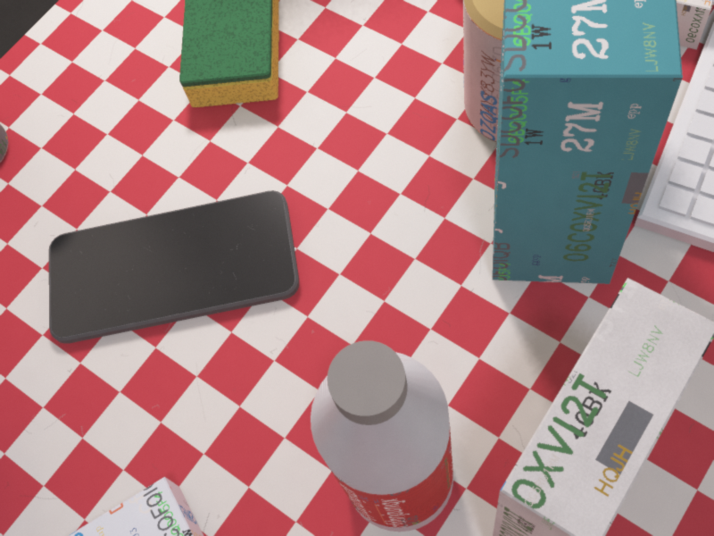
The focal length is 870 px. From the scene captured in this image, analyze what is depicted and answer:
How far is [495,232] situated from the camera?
47.6cm

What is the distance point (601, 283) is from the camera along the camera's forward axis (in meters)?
0.523

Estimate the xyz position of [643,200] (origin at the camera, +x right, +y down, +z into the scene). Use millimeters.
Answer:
(180, -42, 545)

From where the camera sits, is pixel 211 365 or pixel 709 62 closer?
pixel 211 365

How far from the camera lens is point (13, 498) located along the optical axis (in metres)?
0.509

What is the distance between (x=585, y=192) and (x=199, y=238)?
25.3 cm

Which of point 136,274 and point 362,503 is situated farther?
point 136,274

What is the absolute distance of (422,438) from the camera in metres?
0.358

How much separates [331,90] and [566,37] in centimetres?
27.4

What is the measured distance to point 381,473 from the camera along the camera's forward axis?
1.182 ft

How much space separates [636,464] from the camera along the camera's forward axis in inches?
11.99

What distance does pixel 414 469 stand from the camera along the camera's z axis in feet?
1.191

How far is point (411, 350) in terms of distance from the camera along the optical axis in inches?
20.47

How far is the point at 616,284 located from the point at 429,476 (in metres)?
0.203

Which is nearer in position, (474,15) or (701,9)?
(474,15)

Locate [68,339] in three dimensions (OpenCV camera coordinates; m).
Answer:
(-0.181, 0.044, 0.542)

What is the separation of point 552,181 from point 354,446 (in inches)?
6.52
